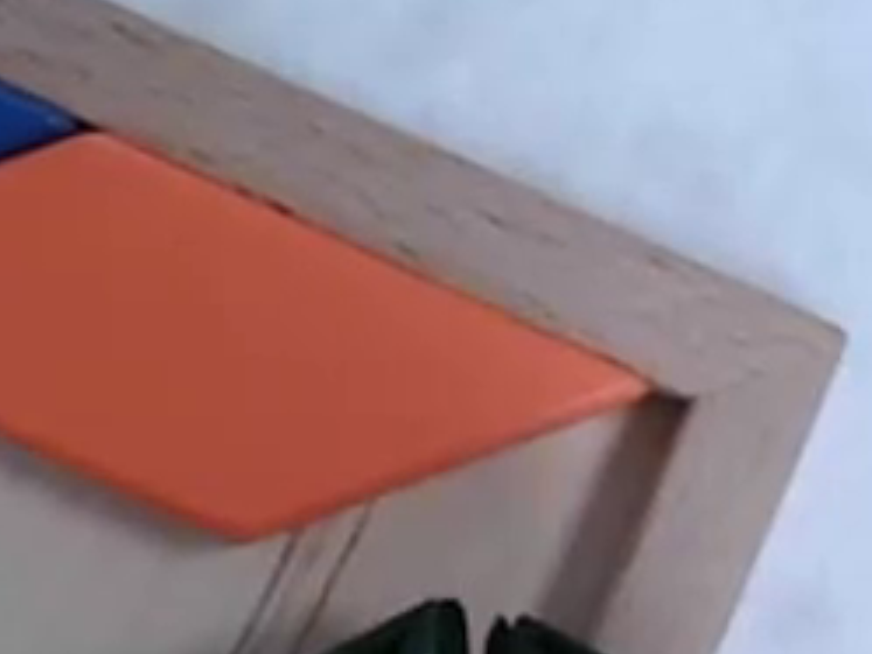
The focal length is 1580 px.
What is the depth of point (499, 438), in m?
0.124
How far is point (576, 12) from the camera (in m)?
0.134
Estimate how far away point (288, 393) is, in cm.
12.3
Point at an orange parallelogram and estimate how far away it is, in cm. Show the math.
Pixel: (197, 347)
Endpoints: (102, 478), (232, 191)
Size in pixels = √((232 - 102)² + (478 - 191)²) = 315 px
Actual size ≈ 2.4 cm
Distance from the camera = focal length × actual size / size in pixels = 1580 × 2.4 / 315 = 12.0 cm
